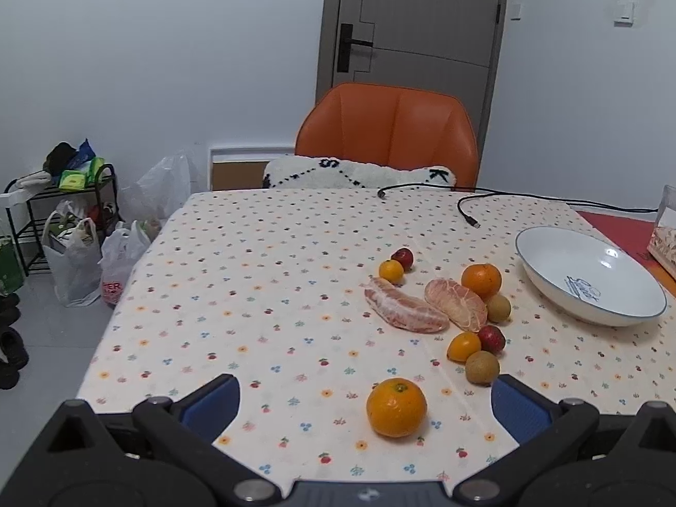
Does a 0.018 metres opening suffice to grasp the small orange fruit at (396, 404) across its width? True or false?
Answer: false
As seen in the photo, which lies farther from the camera: the brown-green round fruit at (481, 366) or the small orange fruit at (396, 404)?
Answer: the brown-green round fruit
